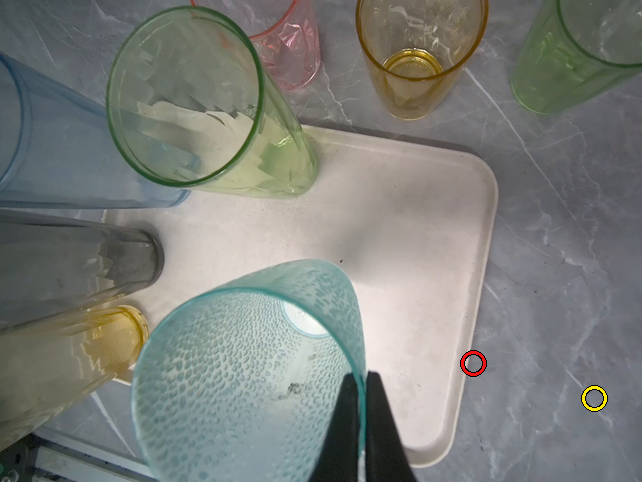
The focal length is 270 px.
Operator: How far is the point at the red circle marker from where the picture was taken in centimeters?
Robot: 23.8 centimeters.
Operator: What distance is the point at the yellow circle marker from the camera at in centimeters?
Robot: 21.2 centimeters.
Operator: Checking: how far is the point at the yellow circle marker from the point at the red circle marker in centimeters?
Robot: 10.7 centimeters.
